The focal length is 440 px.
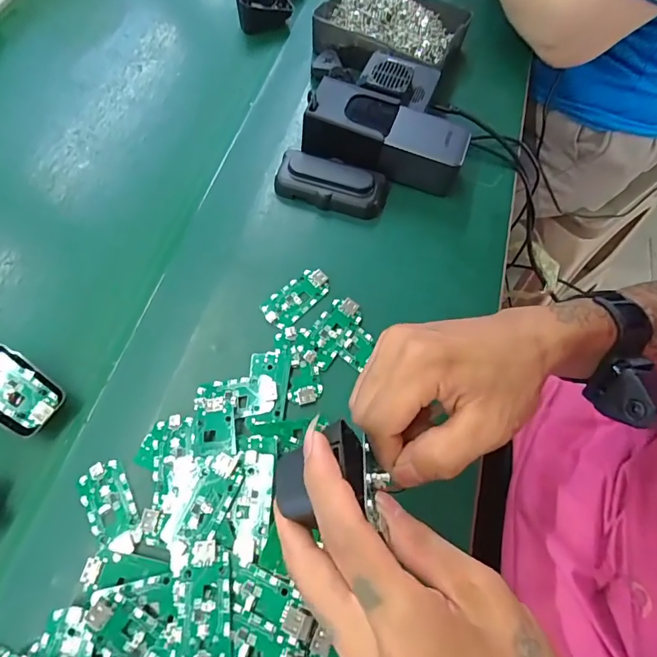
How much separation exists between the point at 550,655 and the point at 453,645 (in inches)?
1.78

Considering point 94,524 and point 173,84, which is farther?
point 173,84

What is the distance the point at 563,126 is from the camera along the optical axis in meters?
0.595

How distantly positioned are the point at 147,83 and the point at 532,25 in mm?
465

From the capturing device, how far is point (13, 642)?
0.295 m

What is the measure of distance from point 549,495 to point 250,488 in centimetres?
25.5

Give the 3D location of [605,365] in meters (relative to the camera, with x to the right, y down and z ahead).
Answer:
(0.182, 0.021, 0.299)

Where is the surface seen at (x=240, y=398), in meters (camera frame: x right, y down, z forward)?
(-0.069, 0.051, 0.354)

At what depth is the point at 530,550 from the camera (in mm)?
382

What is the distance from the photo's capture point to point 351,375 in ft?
1.206

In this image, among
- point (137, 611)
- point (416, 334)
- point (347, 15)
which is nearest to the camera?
point (416, 334)

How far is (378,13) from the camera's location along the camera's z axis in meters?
0.494

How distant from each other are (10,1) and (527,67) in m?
0.764

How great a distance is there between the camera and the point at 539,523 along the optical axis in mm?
385

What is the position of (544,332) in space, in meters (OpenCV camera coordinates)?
(0.123, 0.000, 0.256)

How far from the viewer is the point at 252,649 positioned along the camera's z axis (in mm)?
283

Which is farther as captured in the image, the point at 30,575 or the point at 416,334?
the point at 30,575

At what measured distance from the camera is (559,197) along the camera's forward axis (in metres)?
0.688

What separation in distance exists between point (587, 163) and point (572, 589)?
533 millimetres

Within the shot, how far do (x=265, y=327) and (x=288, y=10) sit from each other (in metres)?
0.439

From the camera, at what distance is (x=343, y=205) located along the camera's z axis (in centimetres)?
41.8

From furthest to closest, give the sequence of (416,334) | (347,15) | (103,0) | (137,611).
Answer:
(103,0) → (347,15) → (137,611) → (416,334)

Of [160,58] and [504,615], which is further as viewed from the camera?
[160,58]
